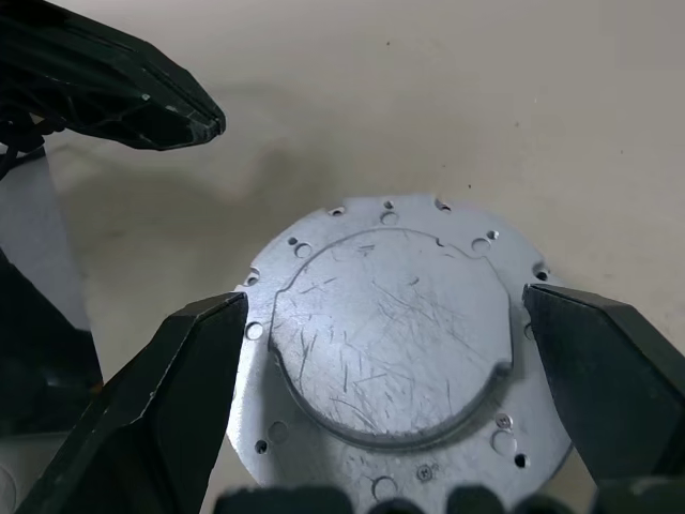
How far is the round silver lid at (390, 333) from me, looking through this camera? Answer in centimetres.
9.7

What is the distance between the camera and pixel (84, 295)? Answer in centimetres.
16.4

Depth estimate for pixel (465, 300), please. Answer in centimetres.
9.8

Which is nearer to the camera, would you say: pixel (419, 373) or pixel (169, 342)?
pixel (169, 342)

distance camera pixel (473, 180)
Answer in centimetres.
16.2

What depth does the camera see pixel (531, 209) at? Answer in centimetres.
15.0

